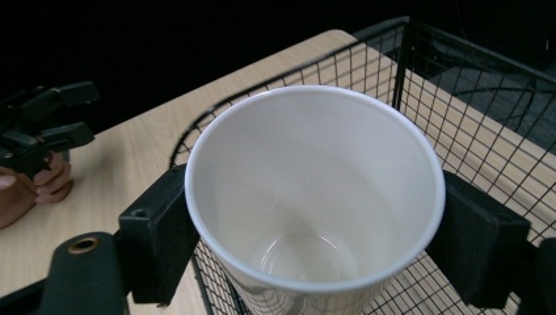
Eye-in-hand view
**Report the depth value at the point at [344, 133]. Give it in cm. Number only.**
9.5

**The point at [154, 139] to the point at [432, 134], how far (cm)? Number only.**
37.8

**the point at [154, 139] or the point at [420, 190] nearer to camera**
point at [420, 190]

